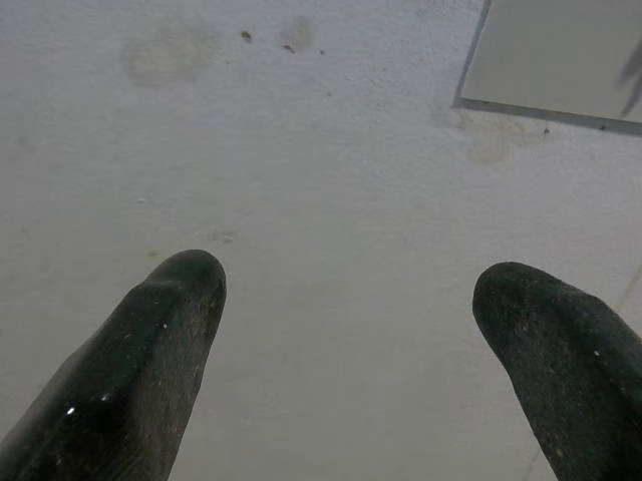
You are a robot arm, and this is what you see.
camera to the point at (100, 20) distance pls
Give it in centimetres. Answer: I'd say 31.5 centimetres.
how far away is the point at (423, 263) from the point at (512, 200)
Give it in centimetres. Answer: ~10.8 centimetres
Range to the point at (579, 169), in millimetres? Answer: Roughly 397 millimetres from the viewpoint.
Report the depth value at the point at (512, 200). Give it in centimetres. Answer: It's 41.0 centimetres away.
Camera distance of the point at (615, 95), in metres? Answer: Somewhere near 0.363 metres.
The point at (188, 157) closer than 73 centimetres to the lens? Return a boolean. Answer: true
